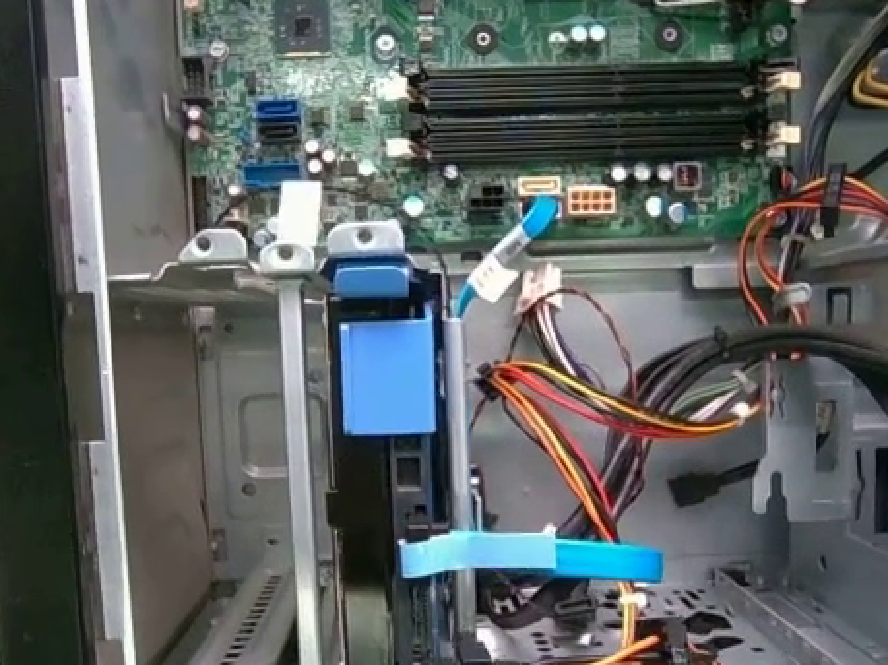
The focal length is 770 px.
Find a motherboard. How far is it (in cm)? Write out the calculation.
Position in the image: (448, 72)
Endpoints: (187, 87), (792, 87)
Size in the image = 792 - 187 = 605 px
Real size ≈ 23.3 cm
Depth = focal length · real size / size in the image = 770 · 23.3 / 605 = 29.7 cm
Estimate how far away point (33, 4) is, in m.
0.151
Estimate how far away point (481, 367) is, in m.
0.303
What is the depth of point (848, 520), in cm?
28.5
